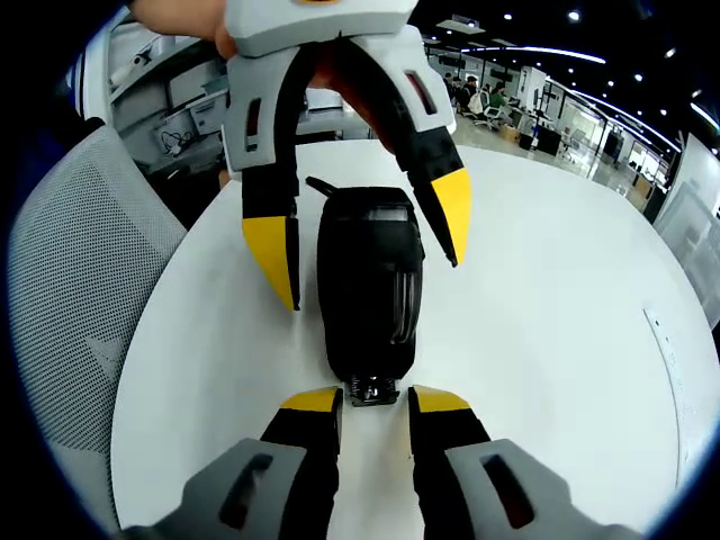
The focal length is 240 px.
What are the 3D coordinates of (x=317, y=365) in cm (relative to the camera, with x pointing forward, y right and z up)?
(13.3, -3.0, -5.3)

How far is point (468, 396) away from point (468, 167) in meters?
0.347

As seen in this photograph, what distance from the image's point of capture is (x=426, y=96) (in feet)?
0.269

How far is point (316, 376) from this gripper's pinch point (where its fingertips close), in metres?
0.035

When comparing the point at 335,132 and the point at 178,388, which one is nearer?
the point at 178,388

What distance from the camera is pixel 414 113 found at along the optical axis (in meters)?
0.084

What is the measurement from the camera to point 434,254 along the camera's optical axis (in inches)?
7.71

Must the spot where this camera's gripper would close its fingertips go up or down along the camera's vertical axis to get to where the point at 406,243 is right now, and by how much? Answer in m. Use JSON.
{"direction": "up", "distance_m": 0.075}

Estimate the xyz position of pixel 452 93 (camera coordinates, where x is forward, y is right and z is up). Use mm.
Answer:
(3994, 1892, 4110)

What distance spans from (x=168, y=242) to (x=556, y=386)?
0.404m

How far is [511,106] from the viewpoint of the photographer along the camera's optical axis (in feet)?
11.031

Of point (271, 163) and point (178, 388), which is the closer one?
point (271, 163)

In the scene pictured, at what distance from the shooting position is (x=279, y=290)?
0.363 ft

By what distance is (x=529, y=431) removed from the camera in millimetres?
96

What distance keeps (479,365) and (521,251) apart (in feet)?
0.441

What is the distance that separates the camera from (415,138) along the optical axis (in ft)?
0.297

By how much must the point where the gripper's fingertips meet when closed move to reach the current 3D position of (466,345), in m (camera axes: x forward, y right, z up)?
(0.014, 0.058, 0.017)

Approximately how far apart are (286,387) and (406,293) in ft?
0.296

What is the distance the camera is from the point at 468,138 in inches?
121.19

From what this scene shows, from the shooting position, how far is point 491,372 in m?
0.126

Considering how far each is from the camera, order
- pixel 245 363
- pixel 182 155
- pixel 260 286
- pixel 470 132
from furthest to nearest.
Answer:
pixel 470 132 → pixel 182 155 → pixel 260 286 → pixel 245 363

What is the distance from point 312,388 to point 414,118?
0.481ft

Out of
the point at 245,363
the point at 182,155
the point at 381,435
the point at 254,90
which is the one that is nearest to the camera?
the point at 254,90

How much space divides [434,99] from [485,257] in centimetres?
14.9

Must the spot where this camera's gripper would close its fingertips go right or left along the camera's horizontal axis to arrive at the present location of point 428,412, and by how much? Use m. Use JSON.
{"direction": "right", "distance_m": 0.019}

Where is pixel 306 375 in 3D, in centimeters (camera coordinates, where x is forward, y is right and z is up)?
(12.8, -3.6, -5.8)
